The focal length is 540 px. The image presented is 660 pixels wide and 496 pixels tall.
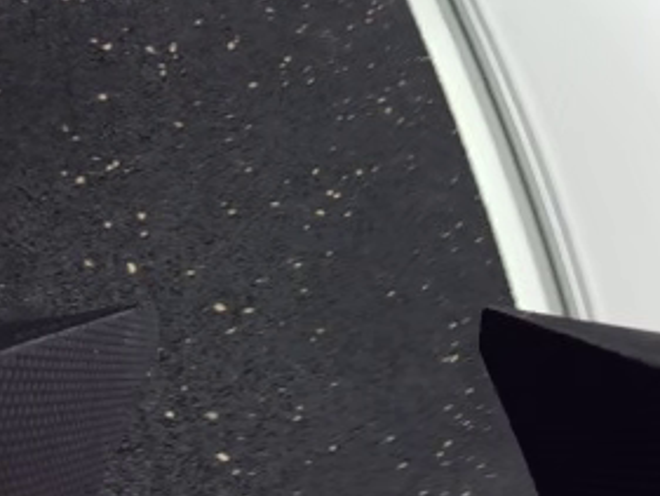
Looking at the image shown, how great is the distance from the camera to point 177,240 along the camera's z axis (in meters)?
0.316

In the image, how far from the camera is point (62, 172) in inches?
11.07

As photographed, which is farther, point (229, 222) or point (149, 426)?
point (229, 222)

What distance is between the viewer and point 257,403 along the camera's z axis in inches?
12.55

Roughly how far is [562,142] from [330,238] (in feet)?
1.139

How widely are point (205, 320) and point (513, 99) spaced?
1.481 ft

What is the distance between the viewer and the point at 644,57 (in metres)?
0.473

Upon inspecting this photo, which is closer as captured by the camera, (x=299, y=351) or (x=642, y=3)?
(x=299, y=351)

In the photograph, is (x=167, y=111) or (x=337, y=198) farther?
(x=337, y=198)

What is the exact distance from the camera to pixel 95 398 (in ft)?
0.261

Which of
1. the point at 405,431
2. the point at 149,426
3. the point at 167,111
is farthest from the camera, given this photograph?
the point at 405,431

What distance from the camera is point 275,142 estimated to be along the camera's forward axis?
0.383 meters

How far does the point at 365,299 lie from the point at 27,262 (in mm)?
234

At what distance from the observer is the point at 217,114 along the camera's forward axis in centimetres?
35.8

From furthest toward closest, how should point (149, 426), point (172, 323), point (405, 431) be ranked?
point (405, 431), point (172, 323), point (149, 426)

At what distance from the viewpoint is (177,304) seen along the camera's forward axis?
306 millimetres

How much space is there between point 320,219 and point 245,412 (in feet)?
0.490

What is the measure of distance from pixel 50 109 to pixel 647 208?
55.8 cm

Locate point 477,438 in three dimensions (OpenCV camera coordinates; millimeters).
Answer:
(124, 164, 423)

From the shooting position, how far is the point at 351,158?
1.394 feet

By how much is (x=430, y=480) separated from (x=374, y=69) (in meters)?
0.361

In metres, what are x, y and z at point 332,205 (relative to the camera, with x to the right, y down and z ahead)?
(0.002, -0.031, 0.398)

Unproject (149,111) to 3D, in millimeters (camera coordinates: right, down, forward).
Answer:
(-118, -87, 325)
